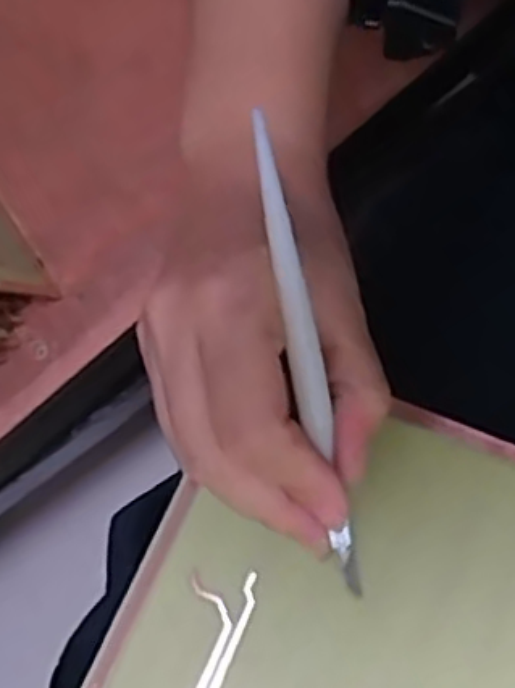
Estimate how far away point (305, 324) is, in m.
0.266
